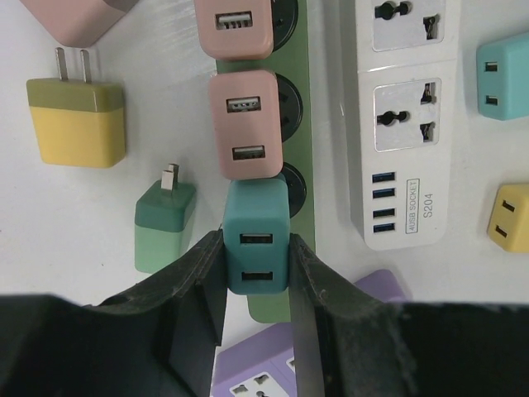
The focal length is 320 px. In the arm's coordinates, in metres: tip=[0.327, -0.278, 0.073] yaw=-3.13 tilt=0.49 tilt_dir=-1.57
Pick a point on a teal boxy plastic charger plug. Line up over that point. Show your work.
Teal boxy plastic charger plug: at (504, 58)
Spot straight below the gripper: (258, 236)
Offset right in the image ≈ 0.123 m
Offset up in the image ≈ 0.077 m
Image right, in the arm's axes = (cos(yaw), sin(yaw)) = (cos(-3.13), sin(-3.13)) = (-1.000, -0.012)
Image up, in the arm's axes = (-sin(yaw), cos(yaw)) = (0.012, -1.000)
Move = offset right × image right + offset up × image up = 0.123 × (-1.000, -0.012) + 0.077 × (0.012, -1.000) = (-0.122, -0.078) m
Target = tip + move = (0.327, -0.278) + (-0.122, -0.078) = (0.205, -0.356) m
Length of the move = √((-0.122)² + (-0.078)²) = 0.145 m
Lined up to begin with (within 0.02 m)? 0.145 ≥ 0.02, so no
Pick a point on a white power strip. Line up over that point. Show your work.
White power strip: at (399, 94)
Spot straight below the gripper: (258, 236)
Offset right in the image ≈ 0.070 m
Offset up in the image ≈ 0.059 m
Image right, in the arm's axes = (cos(yaw), sin(yaw)) = (cos(-3.13), sin(-3.13)) = (-1.000, -0.012)
Image up, in the arm's axes = (-sin(yaw), cos(yaw)) = (0.012, -1.000)
Move = offset right × image right + offset up × image up = 0.070 × (-1.000, -0.012) + 0.059 × (0.012, -1.000) = (-0.069, -0.060) m
Target = tip + move = (0.327, -0.278) + (-0.069, -0.060) = (0.258, -0.338) m
Length of the move = √((-0.069)² + (-0.060)²) = 0.091 m
Lined up to begin with (within 0.02 m)? 0.091 ≥ 0.02, so no
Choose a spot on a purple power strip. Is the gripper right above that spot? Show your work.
Purple power strip: at (267, 351)
Spot straight below the gripper: (258, 236)
Offset right in the image ≈ 0.004 m
Offset up in the image ≈ -0.117 m
Image right, in the arm's axes = (cos(yaw), sin(yaw)) = (cos(-3.13), sin(-3.13)) = (-1.000, -0.012)
Image up, in the arm's axes = (-sin(yaw), cos(yaw)) = (0.012, -1.000)
Move = offset right × image right + offset up × image up = 0.004 × (-1.000, -0.012) + (-0.117) × (0.012, -1.000) = (-0.005, 0.117) m
Target = tip + move = (0.327, -0.278) + (-0.005, 0.117) = (0.322, -0.161) m
Length of the move = √((-0.005)² + 0.117²) = 0.117 m
Lined up (within 0.02 m)? 0.117 ≥ 0.02, so no
